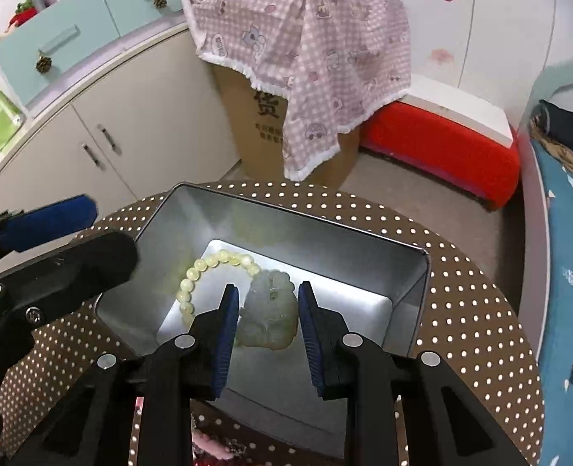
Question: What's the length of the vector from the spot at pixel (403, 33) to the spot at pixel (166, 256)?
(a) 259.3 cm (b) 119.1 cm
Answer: (b)

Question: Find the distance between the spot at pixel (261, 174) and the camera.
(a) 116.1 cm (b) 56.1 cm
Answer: (a)

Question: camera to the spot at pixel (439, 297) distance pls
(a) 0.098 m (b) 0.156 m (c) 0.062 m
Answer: (b)

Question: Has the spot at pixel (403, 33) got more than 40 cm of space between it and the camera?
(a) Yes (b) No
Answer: (a)

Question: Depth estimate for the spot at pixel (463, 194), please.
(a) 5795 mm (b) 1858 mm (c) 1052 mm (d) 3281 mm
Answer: (c)

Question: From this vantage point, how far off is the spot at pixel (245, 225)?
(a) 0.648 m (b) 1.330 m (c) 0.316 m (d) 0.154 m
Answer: (d)

